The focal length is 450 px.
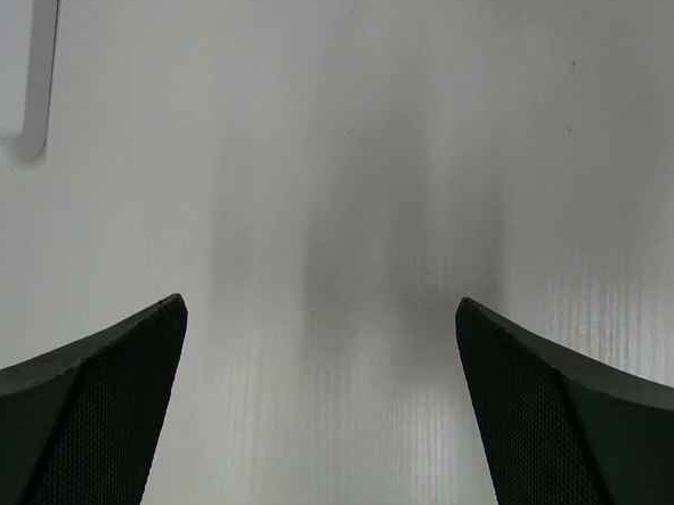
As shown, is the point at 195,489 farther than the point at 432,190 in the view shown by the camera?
Yes

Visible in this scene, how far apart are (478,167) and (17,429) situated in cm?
19.9

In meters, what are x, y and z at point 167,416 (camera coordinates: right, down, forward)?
(-0.100, 0.096, 0.258)

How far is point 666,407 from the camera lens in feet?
0.212

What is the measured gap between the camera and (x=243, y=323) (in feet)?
0.807

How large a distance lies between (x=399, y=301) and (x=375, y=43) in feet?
0.440

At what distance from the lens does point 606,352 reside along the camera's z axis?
19.2 cm

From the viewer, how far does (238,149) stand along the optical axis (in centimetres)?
25.4

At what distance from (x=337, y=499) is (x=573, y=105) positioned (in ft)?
0.723

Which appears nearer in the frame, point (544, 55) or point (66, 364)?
point (66, 364)

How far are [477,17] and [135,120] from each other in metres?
0.208

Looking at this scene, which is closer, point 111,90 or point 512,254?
point 512,254

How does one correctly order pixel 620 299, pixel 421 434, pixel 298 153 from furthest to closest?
pixel 298 153 > pixel 421 434 > pixel 620 299

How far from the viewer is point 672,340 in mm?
185

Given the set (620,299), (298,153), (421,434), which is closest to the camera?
(620,299)

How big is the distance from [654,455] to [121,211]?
287 millimetres

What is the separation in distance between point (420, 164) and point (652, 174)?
0.099 metres

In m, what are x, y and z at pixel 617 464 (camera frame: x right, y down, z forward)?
(0.043, 0.033, 0.068)

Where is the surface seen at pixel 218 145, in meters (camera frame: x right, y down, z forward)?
(-0.069, -0.062, 0.259)

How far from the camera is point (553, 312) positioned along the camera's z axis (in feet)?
0.654

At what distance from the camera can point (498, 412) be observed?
11.4 centimetres

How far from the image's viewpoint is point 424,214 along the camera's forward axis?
220 millimetres

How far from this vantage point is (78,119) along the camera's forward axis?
0.294 meters
